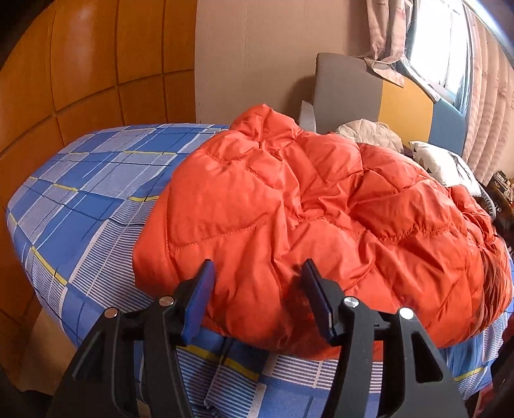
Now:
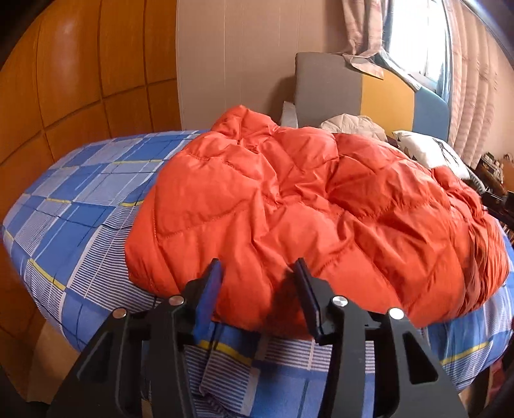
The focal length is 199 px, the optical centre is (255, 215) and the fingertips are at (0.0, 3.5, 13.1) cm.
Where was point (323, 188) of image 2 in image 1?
[345, 203]
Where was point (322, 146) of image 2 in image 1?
[347, 157]
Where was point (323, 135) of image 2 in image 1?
[347, 144]
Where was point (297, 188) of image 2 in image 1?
[320, 201]
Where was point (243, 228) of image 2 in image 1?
[264, 245]
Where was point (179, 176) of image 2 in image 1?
[196, 180]
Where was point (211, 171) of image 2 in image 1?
[232, 177]
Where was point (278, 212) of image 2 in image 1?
[300, 229]
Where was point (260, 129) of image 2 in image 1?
[282, 131]
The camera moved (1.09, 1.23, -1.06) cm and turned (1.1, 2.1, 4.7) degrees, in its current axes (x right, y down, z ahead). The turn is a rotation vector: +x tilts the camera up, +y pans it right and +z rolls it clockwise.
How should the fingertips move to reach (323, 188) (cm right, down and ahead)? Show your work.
Same point in image 1: (345, 203)
Lens distortion: too large to triangulate
Depth by eye ~ 19.1 cm
Right of the camera ~ 6.8 cm
Down from the camera ~ -2.7 cm
From the fingertips = (right, down, depth) - fingertips = (6.8, -2.7, 19.1) - (0.0, 3.5, 13.1) = (6.8, -6.2, 6.0) cm
Would the fingertips close on that exact spot? no
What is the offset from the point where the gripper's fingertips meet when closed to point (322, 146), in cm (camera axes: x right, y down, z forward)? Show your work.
Same point in image 1: (347, 157)
Lens distortion: too large to triangulate
Depth by eye ~ 21.6 cm
Right of the camera ~ 7.9 cm
Down from the camera ~ -8.1 cm
From the fingertips = (right, down, depth) - fingertips = (7.9, -8.1, 21.6) - (0.0, 3.5, 13.1) = (7.9, -11.6, 8.5) cm
Would the fingertips close on that exact spot? no
